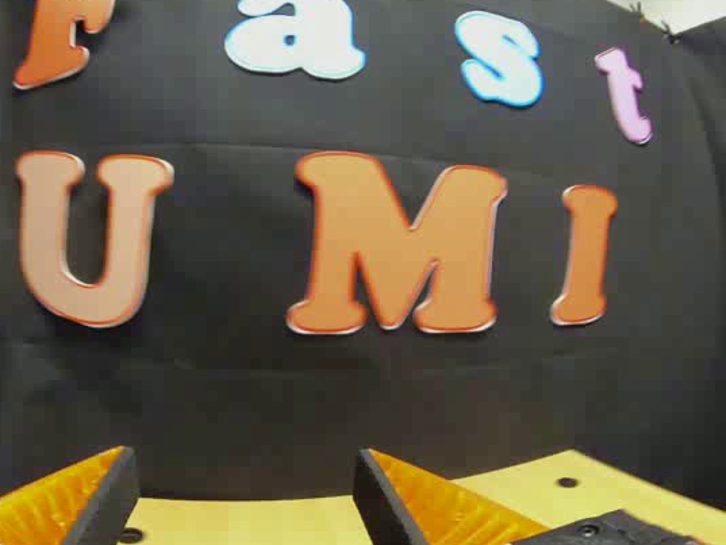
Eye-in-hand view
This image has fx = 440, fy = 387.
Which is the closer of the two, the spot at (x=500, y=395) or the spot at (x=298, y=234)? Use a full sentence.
In this photo, of the spot at (x=500, y=395) and the spot at (x=298, y=234), the one closer to the camera is the spot at (x=298, y=234).

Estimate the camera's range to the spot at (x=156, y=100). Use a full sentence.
The distance between the camera and the spot at (x=156, y=100) comes out to 0.596 meters.

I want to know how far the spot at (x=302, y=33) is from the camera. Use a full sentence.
The distance between the lens and the spot at (x=302, y=33) is 0.627 meters.

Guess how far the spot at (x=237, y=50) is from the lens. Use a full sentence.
Judging by eye, the spot at (x=237, y=50) is 0.611 meters from the camera.

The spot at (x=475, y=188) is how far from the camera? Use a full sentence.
The spot at (x=475, y=188) is at a depth of 0.717 meters.

